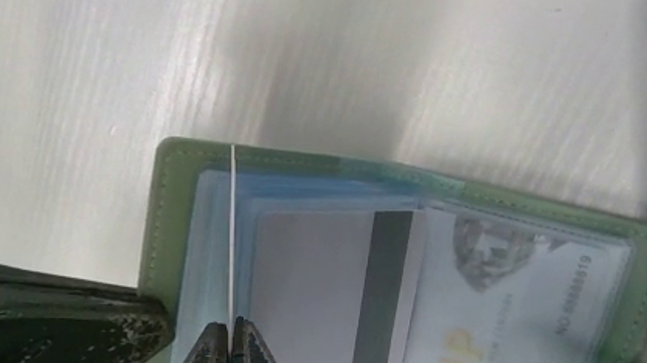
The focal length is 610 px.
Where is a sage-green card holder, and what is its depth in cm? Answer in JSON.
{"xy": [456, 317], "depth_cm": 18.9}
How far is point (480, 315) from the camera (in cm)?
18.6
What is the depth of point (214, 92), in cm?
21.5
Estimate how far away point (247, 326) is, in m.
0.137
